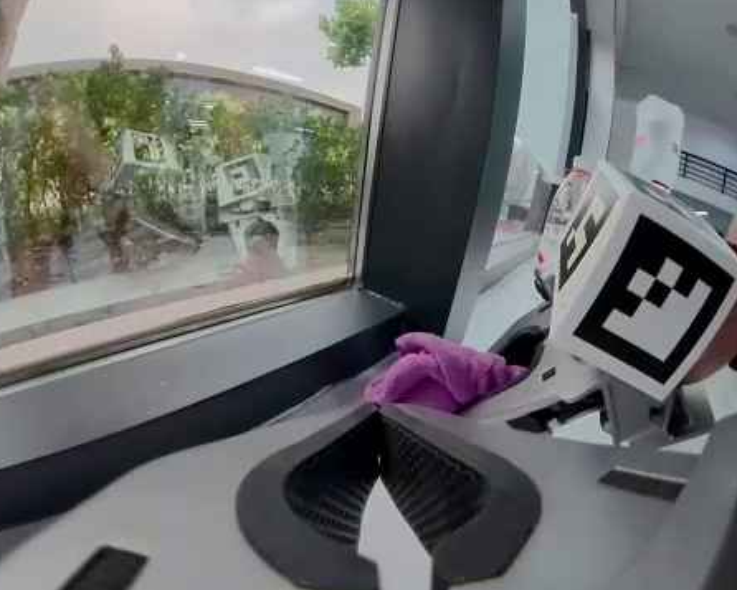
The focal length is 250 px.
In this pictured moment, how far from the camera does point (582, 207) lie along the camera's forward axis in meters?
0.099

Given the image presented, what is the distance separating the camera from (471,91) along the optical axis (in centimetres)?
15.6

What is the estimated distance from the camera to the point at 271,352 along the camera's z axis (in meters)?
0.173

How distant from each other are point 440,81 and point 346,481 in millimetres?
276

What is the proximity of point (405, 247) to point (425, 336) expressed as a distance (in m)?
0.094

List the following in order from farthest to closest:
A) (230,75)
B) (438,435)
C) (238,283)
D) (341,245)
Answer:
(341,245), (238,283), (230,75), (438,435)

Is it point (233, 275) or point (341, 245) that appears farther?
point (341, 245)

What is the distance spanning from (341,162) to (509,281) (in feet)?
1.686

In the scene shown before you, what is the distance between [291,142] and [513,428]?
274 mm

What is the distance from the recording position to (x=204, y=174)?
158mm

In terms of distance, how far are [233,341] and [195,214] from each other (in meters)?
0.103

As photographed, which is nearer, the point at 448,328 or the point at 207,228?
the point at 207,228

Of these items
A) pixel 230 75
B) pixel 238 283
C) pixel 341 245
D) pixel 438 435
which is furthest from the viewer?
pixel 341 245

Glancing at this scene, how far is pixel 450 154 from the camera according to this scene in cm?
18.3

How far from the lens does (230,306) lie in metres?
0.206

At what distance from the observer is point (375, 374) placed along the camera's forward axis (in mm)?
238

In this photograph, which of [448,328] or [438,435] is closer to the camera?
[438,435]

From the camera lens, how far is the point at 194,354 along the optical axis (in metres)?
0.156

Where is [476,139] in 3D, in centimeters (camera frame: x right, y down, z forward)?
(8.5, -12.2, 16.6)

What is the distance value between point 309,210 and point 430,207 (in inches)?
4.55

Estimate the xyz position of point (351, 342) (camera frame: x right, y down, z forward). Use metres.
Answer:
(-0.015, 0.041, 0.209)

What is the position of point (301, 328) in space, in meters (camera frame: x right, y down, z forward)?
(-0.057, 0.028, 0.207)

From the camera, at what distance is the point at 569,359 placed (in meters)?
0.104
